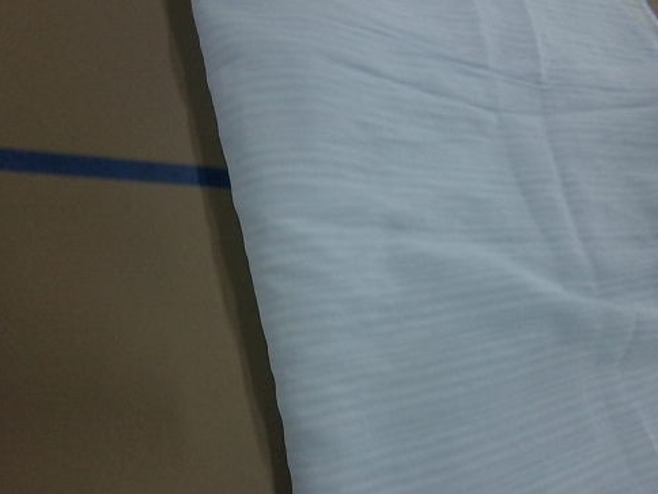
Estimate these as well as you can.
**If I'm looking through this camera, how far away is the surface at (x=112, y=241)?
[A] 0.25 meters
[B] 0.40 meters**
[A]

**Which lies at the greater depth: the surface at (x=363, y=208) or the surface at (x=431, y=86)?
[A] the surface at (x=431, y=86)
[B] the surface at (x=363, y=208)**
[A]

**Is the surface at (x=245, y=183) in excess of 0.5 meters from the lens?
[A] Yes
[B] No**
[B]

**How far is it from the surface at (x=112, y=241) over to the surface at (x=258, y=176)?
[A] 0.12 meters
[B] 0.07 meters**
[B]

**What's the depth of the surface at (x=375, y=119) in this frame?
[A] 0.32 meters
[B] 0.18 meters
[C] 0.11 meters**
[A]

